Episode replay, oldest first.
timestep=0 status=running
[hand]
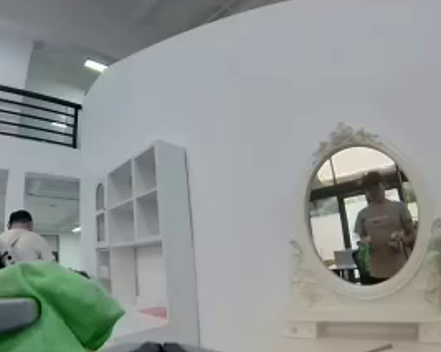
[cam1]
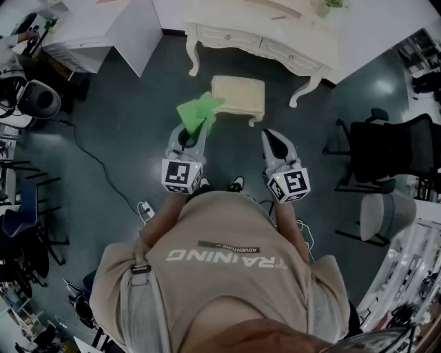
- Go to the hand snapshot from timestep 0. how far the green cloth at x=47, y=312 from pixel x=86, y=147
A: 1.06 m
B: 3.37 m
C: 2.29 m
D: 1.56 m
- B
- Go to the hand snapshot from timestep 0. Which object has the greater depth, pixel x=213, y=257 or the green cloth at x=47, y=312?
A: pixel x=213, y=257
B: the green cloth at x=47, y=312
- A
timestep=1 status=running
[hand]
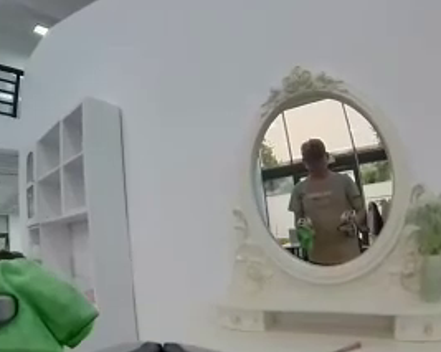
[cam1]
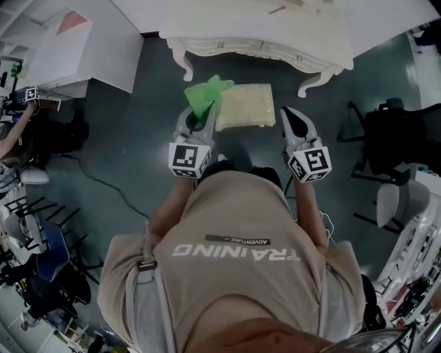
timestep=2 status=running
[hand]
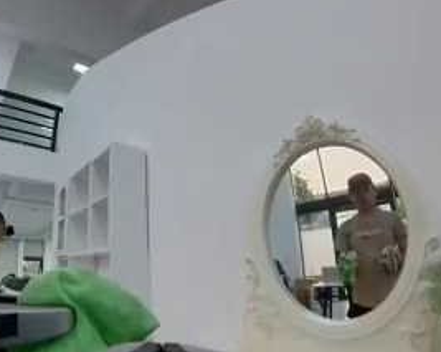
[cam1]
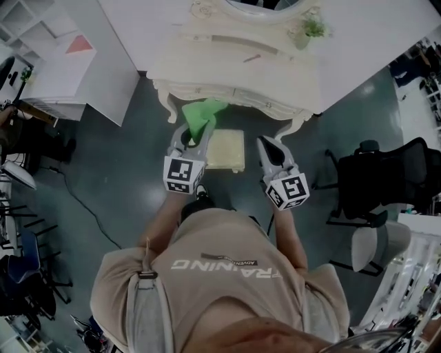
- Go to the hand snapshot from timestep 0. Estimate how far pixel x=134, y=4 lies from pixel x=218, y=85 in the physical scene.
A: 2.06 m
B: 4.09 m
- B
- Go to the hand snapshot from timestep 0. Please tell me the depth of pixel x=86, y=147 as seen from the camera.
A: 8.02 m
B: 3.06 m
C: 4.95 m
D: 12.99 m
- B
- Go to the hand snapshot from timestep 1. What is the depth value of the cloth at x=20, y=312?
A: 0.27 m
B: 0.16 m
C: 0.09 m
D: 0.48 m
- B
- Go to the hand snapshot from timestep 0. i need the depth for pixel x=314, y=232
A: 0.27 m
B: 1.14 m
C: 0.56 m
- B
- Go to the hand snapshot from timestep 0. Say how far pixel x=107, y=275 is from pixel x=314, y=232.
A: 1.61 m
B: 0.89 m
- A
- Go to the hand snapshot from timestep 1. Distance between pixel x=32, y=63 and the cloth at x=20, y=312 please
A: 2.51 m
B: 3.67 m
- B
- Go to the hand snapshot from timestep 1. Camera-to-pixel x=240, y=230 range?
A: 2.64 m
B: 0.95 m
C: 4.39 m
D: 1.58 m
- B
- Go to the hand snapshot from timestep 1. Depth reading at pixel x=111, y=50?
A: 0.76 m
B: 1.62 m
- B
